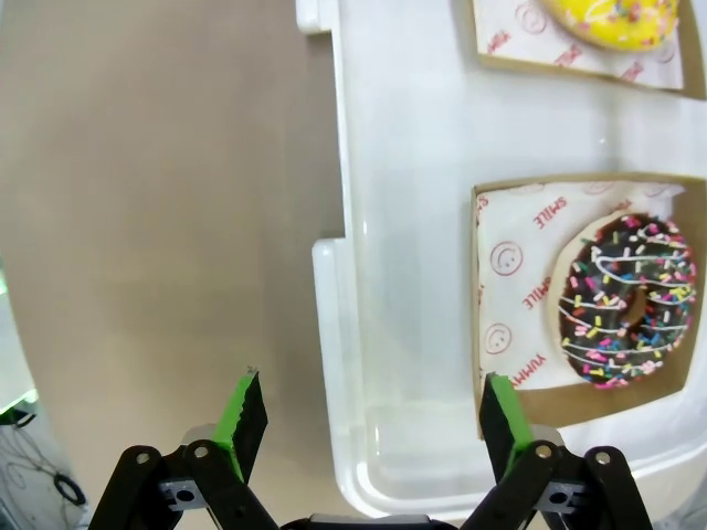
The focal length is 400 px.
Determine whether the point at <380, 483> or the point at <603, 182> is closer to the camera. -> For the point at <380, 483> versus the point at <603, 182>, closer to the camera is the point at <603, 182>.
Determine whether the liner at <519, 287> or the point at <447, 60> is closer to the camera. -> For the liner at <519, 287> versus the point at <447, 60>, closer to the camera is the point at <447, 60>.
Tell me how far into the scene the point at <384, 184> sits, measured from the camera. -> Seen from the camera, the point at <384, 184> lies at a depth of 19 cm.
